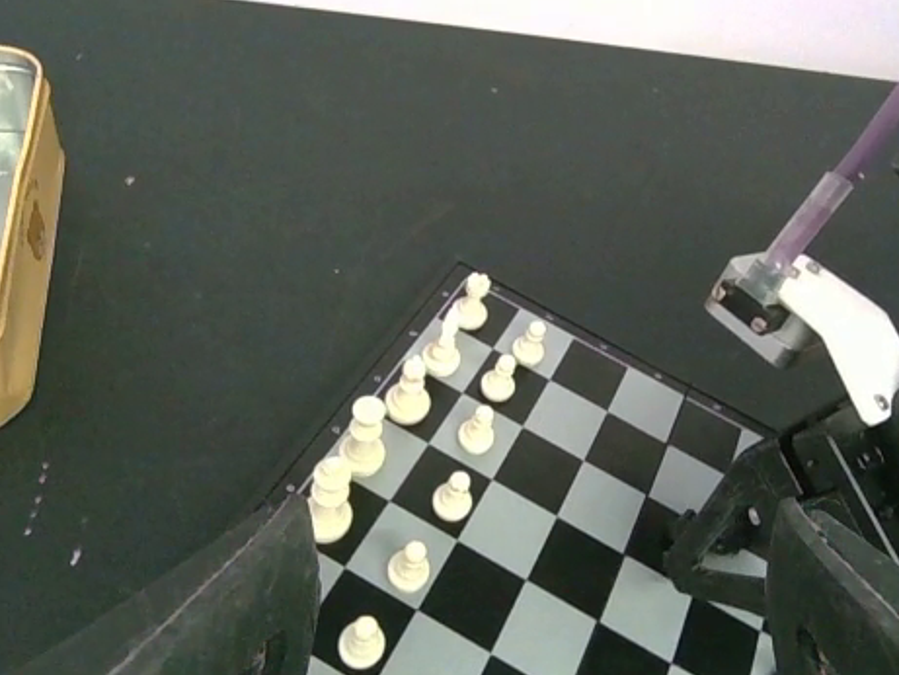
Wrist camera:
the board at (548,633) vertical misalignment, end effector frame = 0.173 metres down
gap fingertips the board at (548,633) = 0.218 metres
